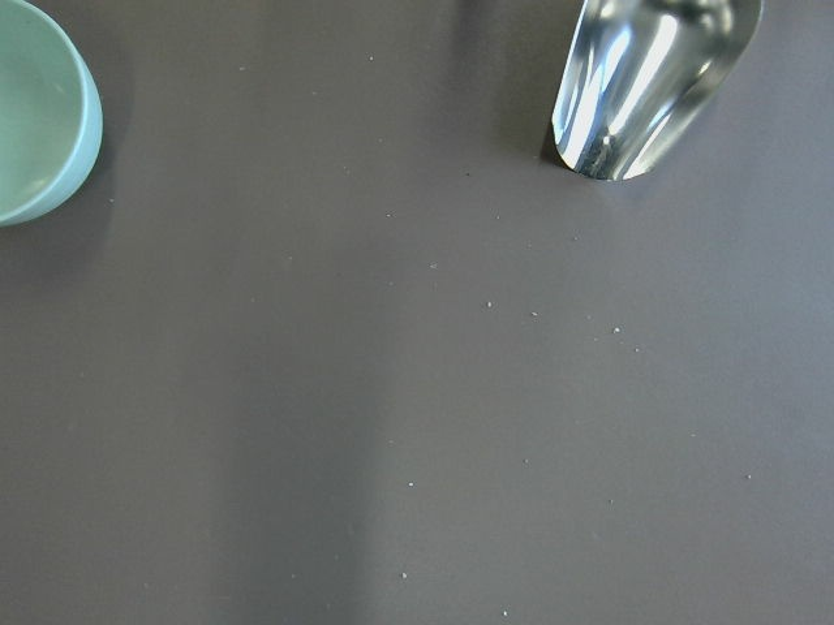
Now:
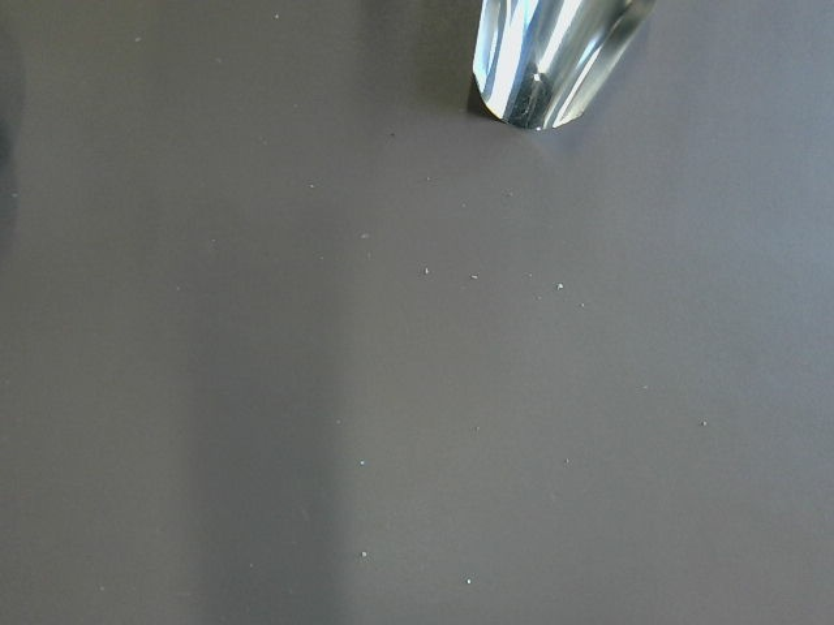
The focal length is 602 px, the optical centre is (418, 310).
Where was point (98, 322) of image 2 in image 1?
[174, 325]
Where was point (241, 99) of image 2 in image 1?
[331, 130]
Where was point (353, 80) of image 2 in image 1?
[436, 121]
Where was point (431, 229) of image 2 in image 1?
[497, 265]
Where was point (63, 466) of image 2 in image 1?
[123, 460]
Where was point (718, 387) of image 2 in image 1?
[765, 442]
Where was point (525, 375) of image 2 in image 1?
[577, 413]
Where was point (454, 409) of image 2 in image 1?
[504, 440]
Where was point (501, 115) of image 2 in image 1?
[573, 165]
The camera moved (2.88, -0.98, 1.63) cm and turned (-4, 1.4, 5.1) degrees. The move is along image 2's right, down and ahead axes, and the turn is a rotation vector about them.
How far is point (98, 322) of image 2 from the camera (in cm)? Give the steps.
Same point in image 1: (174, 325)
Lens distortion: small
Without the rotation = (174, 325) rotated by (4, -1.4, -5.1) degrees = (157, 305)
Disparity in x = 157 - 98 = 59 px
Pixels from centre = 157 - 418 = -261 px
Depth = (focal length × move right - pixels from centre × move ahead) / disparity = (602 × 2.88 - (-261) × 1.63) / 59 = (1733.76 - (-425.43)) / 59 = 2159.19 / 59 = 36.6 cm
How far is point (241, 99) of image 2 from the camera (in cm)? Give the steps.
Same point in image 1: (331, 130)
Lens distortion: small
Without the rotation = (331, 130) rotated by (4, -1.4, -5.1) degrees = (296, 92)
Disparity in x = 296 - 241 = 55 px
Pixels from centre = 296 - 418 = -122 px
Depth = (focal length × move right - pixels from centre × move ahead) / disparity = (602 × 2.88 - (-122) × 1.63) / 55 = (1733.76 - (-198.86)) / 55 = 1932.62 / 55 = 35.1 cm
